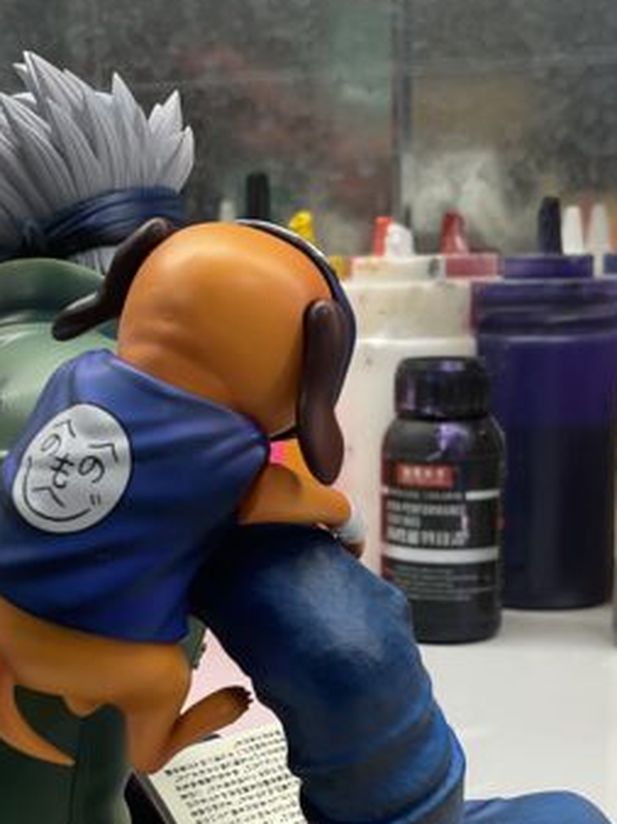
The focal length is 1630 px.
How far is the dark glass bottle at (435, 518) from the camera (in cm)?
65.7
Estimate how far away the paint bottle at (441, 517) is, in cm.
65.7
